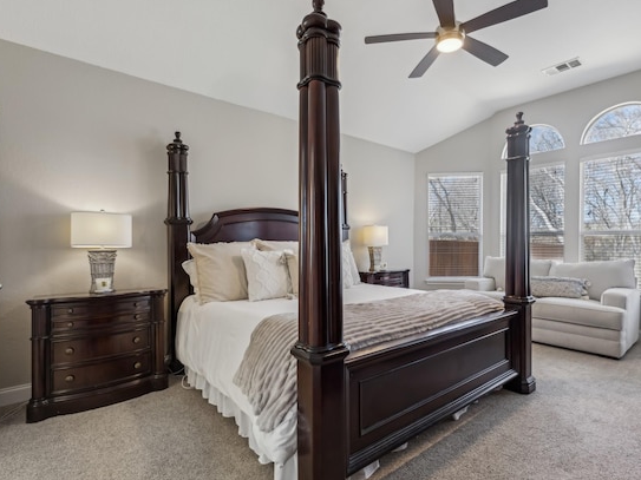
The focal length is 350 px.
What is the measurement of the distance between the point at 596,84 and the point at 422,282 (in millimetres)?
3529

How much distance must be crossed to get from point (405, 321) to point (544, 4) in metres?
2.19

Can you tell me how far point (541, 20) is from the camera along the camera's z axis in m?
3.19

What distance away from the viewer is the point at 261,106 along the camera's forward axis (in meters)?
3.97

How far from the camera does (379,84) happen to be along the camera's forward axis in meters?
4.02

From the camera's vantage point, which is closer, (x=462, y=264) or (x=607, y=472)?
(x=607, y=472)

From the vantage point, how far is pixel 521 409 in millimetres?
2372

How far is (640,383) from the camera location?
2.74m

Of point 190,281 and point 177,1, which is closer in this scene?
point 177,1

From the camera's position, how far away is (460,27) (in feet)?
8.50

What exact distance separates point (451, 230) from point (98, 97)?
15.8 feet

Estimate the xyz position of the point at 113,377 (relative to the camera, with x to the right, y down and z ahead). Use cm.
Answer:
(-152, 103, 273)

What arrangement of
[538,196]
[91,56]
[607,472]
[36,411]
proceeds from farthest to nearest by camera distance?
[538,196] > [91,56] > [36,411] > [607,472]

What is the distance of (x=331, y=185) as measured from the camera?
1442 mm

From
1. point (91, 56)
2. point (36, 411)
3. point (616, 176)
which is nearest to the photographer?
point (36, 411)

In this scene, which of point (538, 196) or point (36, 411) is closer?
point (36, 411)

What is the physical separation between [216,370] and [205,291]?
73cm

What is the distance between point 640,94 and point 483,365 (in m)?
4.05

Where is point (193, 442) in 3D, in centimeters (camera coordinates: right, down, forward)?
(-74, 119, 212)

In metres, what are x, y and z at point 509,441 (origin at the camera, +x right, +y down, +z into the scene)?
(1.11, 1.18, 1.99)

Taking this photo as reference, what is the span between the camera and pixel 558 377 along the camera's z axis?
9.57 feet

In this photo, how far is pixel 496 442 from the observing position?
199cm

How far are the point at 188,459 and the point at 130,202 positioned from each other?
2.23 meters
